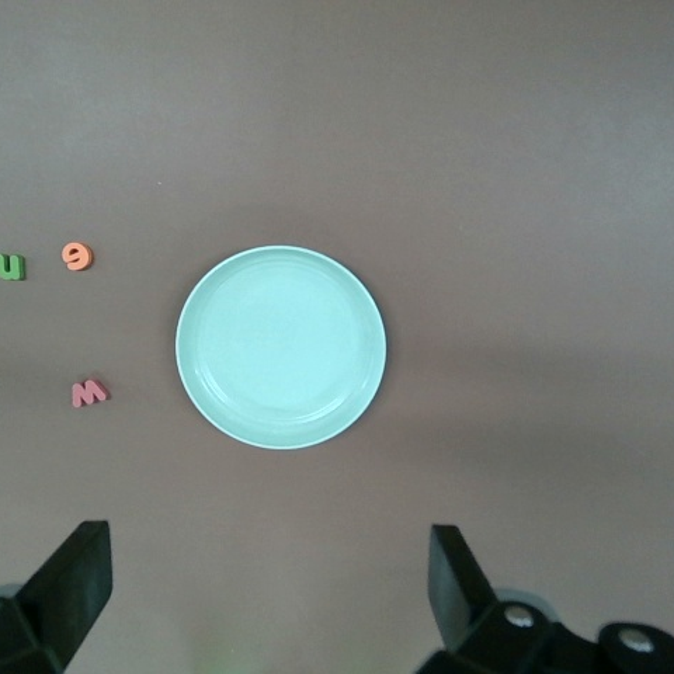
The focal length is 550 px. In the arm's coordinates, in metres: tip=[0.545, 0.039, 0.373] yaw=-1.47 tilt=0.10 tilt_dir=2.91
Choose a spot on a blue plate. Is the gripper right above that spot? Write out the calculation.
Blue plate: pixel (281, 333)
Spot straight below the gripper: (308, 321)
Offset right in the image ~ -0.026 m
Offset up in the image ~ -0.012 m
Image right, in the arm's axes = (cos(yaw), sin(yaw)) = (cos(-1.47), sin(-1.47)) = (0.101, -0.995)
Image up, in the arm's axes = (-sin(yaw), cos(yaw)) = (0.995, 0.101)
Move = offset right * image right + offset up * image up = -0.026 * (0.101, -0.995) + (-0.012) * (0.995, 0.101) = (-0.015, 0.025) m
Target = tip + move = (0.545, 0.039) + (-0.015, 0.025) = (0.530, 0.064) m
Distance to move = sqrt((-0.015)**2 + 0.025**2) = 0.029 m
Lined up (within 0.02 m)? 0.029 >= 0.02, so no
